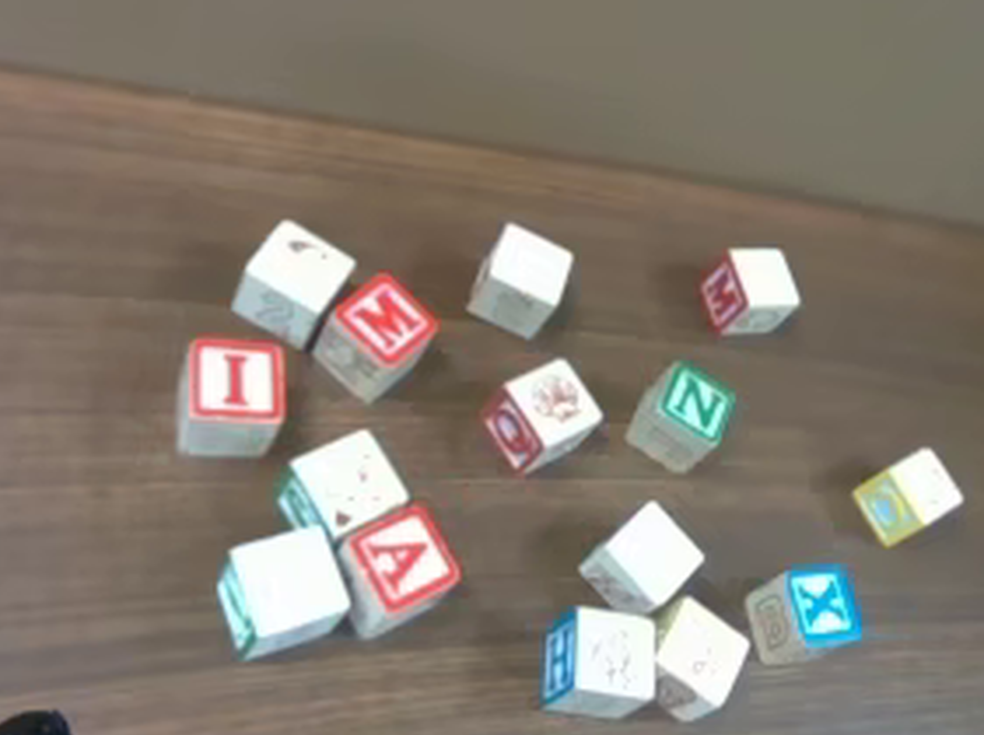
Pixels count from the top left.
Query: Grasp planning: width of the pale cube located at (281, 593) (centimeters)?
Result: 3.5 centimetres
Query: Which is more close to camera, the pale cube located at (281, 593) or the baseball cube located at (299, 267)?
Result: the pale cube
